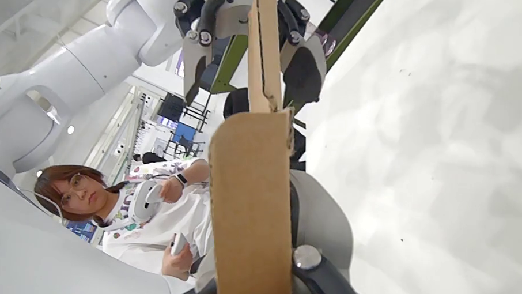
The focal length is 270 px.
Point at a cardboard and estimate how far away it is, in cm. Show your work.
Location: (249, 150)
Opposite edges: (210, 143), (288, 142)
Size in pixels = sqrt((288 - 210)**2 + (143 - 142)**2) = 78 px
True size ~ 2.1 cm
Distance = focal length * true size / size in pixels = 270 * 2.1 / 78 = 7.3 cm
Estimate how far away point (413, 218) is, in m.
0.284
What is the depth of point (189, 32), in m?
0.202
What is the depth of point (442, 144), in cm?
27.8
